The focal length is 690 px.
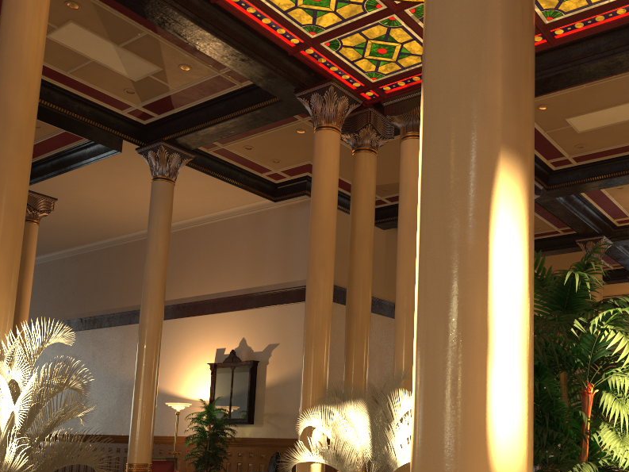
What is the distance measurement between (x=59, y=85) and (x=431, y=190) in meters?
9.64

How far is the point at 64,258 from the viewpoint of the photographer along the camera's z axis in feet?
65.8

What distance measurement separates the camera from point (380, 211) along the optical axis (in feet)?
48.6

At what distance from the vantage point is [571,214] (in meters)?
13.6

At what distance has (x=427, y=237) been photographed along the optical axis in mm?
1994

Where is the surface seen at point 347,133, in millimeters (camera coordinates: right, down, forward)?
(458, -1416, 10031)

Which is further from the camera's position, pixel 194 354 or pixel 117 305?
pixel 117 305

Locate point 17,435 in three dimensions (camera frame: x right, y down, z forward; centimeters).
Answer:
(-198, 136, 480)

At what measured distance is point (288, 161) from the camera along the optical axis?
12.7 m

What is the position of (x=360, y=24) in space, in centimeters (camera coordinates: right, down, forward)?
(53, -244, 852)

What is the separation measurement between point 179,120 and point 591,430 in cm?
981

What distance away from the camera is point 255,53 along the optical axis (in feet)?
29.5

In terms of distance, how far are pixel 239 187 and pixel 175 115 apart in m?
2.36

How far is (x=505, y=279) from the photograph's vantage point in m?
1.86

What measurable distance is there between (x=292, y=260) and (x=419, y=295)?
12.3 m

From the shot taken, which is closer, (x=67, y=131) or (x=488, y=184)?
(x=488, y=184)

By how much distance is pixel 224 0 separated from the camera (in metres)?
8.38

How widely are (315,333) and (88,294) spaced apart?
466 inches

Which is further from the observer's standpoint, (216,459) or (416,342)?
(216,459)

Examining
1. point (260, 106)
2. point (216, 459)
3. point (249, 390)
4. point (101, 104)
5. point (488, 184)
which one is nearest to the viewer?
point (488, 184)

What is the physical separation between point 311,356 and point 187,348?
7.82 m

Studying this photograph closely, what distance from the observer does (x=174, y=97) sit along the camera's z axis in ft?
35.3

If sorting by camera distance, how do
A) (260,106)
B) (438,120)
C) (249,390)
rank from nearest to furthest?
(438,120), (260,106), (249,390)
